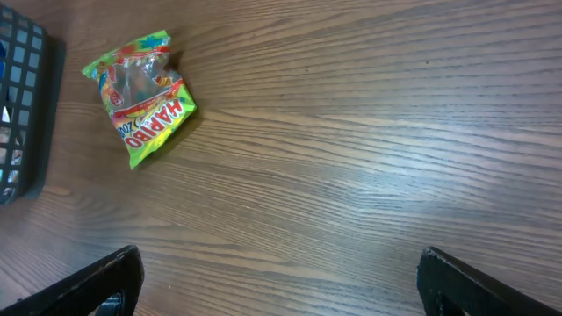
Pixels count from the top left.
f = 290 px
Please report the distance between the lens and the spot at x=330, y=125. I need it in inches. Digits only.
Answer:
12.2
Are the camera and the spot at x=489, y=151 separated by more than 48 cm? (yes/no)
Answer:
no
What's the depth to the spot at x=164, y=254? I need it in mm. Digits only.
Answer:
392
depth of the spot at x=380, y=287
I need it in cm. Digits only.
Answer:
26.6
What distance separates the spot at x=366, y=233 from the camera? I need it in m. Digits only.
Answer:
0.279
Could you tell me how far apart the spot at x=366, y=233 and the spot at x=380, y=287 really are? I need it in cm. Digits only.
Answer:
5.1
